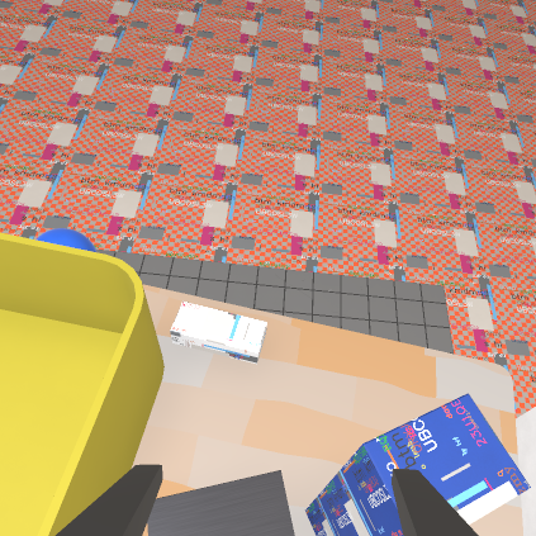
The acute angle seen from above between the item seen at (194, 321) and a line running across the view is 14°.
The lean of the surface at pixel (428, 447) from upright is 90°.
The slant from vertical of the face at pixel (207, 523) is 90°.
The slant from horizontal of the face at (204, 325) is 0°.
